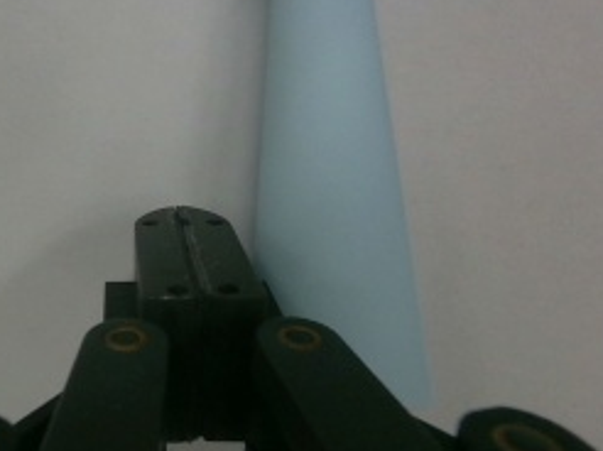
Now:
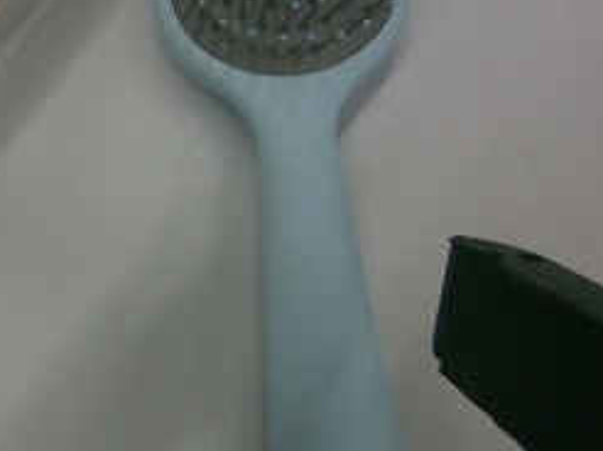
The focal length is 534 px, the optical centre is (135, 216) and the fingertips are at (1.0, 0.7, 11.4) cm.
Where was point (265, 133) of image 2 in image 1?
out of view
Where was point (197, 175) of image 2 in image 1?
[199, 2]
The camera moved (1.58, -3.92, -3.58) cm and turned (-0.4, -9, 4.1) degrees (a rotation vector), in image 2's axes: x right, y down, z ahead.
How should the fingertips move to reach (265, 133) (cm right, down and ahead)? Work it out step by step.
Same point in image 1: out of view, so can't triangulate
Depth ≈ 14.6 cm
Right of the camera = (x - centre x) × depth / focal length = (265 - 135) × 14.6 / 534 = 3.6 cm
Down from the camera = (y - centre y) × depth / focal length = (133 - 216) × 14.6 / 534 = -2.3 cm
From the fingertips = (right, down, depth) - fingertips = (3.6, -2.3, 14.6) - (1.0, 0.7, 11.4) = (2.6, -3.0, 3.2) cm
Would closing now pinch that exact spot? no
